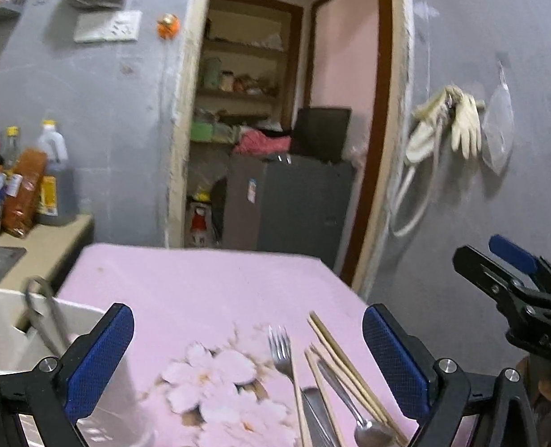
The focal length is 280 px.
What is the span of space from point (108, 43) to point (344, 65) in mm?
1293

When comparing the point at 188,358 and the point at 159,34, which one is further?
the point at 159,34

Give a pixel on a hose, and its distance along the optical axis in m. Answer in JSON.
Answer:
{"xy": [436, 159], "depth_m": 0.761}

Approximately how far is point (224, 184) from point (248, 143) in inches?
13.41

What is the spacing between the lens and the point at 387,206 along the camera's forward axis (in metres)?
0.95

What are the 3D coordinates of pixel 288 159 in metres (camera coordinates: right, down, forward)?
(0.080, -0.364, 1.528)

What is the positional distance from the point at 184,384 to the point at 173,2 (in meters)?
0.81

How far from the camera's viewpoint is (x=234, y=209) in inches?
57.66

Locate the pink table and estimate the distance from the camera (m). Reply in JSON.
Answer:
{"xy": [199, 280], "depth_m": 0.418}

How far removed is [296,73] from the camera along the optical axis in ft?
6.06

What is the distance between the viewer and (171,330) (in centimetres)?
30.1

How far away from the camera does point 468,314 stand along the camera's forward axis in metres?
0.69

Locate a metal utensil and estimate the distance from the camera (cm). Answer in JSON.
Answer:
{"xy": [43, 315], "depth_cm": 12.9}

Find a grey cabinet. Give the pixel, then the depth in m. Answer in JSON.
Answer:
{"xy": [289, 208], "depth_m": 1.236}

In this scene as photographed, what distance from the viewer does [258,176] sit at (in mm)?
1188

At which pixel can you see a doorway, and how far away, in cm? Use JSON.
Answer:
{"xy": [280, 128], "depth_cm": 194.2}

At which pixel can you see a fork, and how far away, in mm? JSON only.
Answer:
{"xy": [284, 356], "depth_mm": 300}

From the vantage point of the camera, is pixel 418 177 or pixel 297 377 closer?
pixel 297 377

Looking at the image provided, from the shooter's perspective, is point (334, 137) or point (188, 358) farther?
point (334, 137)

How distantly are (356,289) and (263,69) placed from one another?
5.671ft

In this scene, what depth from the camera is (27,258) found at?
35.0cm

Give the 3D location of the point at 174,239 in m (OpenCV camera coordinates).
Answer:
(-0.284, 0.044, 0.740)

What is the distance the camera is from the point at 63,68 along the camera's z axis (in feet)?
1.49
